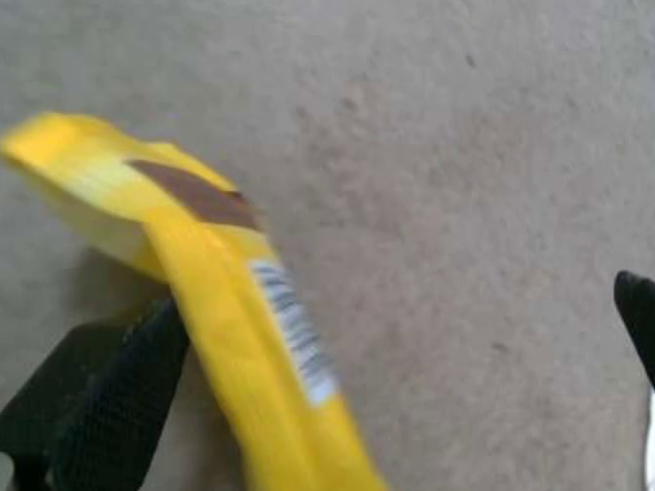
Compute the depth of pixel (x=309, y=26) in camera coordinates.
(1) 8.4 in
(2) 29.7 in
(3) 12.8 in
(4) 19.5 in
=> 1
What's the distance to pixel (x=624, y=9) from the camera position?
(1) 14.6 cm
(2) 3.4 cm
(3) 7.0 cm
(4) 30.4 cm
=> 4
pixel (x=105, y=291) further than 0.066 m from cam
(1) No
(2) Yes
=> 2
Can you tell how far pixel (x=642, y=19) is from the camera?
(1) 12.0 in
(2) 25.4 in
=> 1
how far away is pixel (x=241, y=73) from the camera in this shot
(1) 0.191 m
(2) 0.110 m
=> 1
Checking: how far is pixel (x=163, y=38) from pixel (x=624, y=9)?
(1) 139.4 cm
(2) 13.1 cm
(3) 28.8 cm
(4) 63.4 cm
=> 3
